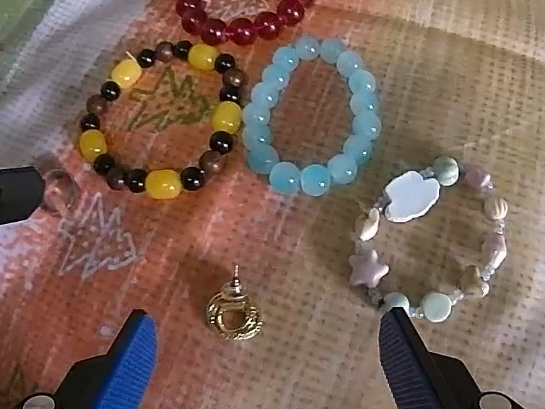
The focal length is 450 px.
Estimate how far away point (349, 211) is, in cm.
16.5
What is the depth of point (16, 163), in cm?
18.6
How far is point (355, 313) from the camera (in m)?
0.15
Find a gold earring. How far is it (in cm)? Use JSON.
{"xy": [230, 311], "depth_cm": 15.6}
